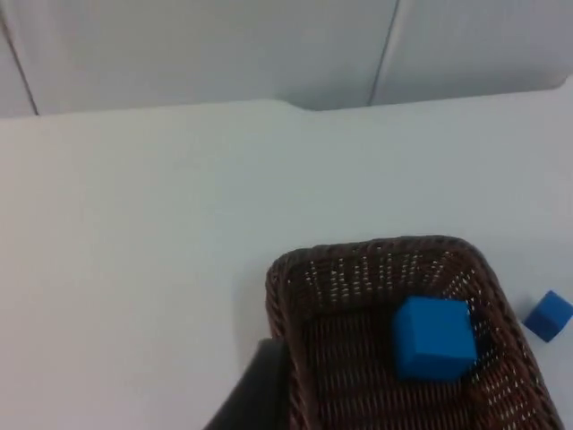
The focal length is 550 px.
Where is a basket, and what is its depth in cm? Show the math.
Location: (286, 288)
Edges: (272, 332), (522, 332)
Apparent span = 522 - 272 = 250 px
Real span ≈ 20.1 cm
Depth = focal length × real span / apparent span = 550 × 20.1 / 250 = 44.2 cm
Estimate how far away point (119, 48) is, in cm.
58.7
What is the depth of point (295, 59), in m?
0.65
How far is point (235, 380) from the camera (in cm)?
47.1
